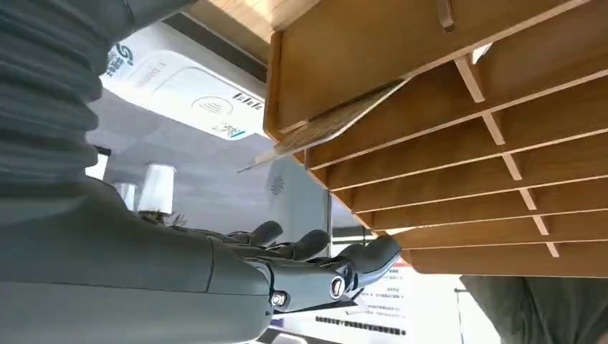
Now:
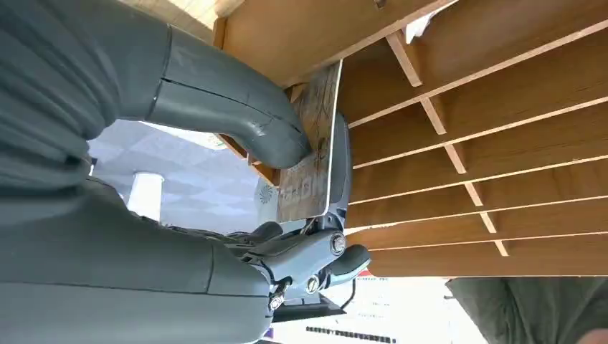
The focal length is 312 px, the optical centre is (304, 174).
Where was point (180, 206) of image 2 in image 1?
[191, 197]
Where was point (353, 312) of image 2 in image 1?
[364, 304]
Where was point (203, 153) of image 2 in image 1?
[215, 144]
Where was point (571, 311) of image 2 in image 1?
[593, 310]
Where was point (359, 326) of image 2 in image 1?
[369, 317]
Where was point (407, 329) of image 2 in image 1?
[418, 321]
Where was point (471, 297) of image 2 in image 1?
[486, 291]
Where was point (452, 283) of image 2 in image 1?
[467, 277]
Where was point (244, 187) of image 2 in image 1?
[255, 178]
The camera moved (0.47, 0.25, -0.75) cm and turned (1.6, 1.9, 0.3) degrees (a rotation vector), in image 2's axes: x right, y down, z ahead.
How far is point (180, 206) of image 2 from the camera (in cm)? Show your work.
Same point in image 1: (191, 197)
Lens distortion: small
Corrected for the turn = (191, 197) rotated by (-1.6, -1.9, -0.3) degrees = (179, 207)
Disparity in x = 179 − 180 = -1 px, too small to triangulate
Depth ≈ 366.5 cm
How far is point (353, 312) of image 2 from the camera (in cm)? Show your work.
Same point in image 1: (364, 304)
Lens distortion: small
Corrected for the turn = (364, 304) rotated by (-1.6, -1.9, -0.3) degrees = (355, 313)
Disparity in x = 355 − 353 = 2 px, too small to triangulate
Depth ≈ 464.8 cm
